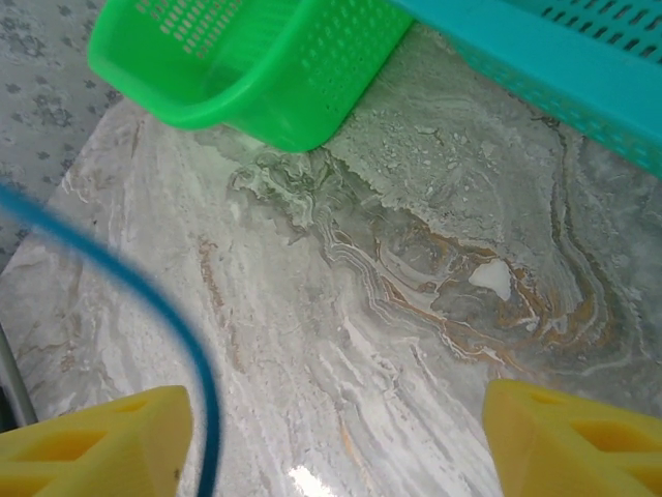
**Estimate the vertical offset, in the end effector's frame, from the end-effector axis to the teal basket at (582,59). [m] Return JSON. Positive means up.**
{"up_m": 0.072}

**The green basket at (279,69) right of the gripper? Return JSON.**
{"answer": false}

**Quick one: in the hand's frame, is the green basket at (279,69) up or down from the tool line, and how far in m? Return JSON. Use signs: + is up.**
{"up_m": 0.067}

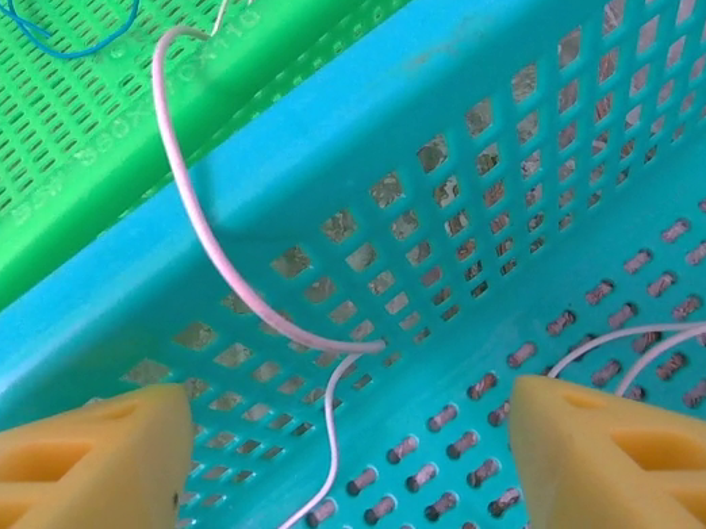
**Estimate the vertical offset, in the end effector's frame, from the end-effector axis to the teal basket at (514,177). [m] Return JSON. Positive means up.**
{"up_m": 0.029}

**The teal basket at (514,177) right of the gripper? Return JSON.**
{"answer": true}

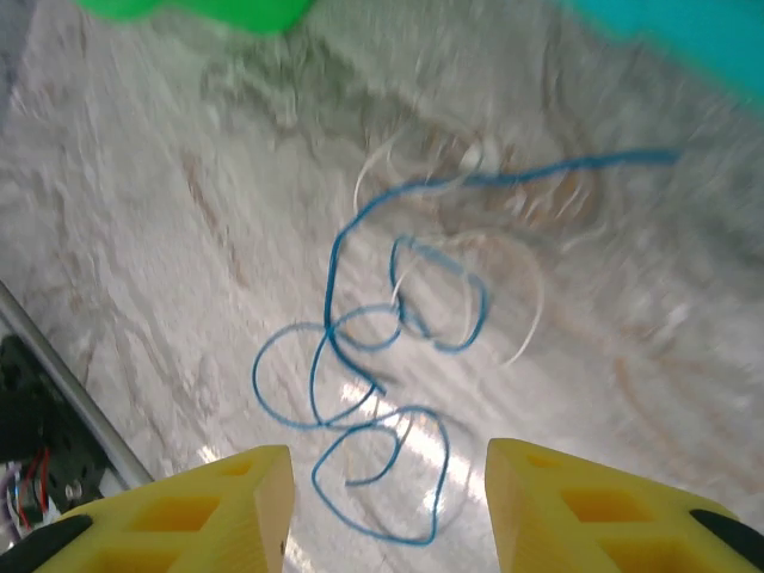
**Estimate the vertical offset, in the end effector's frame, from the end-effector axis to the teal basket at (712,35). [m] Return JSON. Positive means up.**
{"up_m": 0.083}

**The green basket at (260,17) right of the gripper? Return JSON.**
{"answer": false}

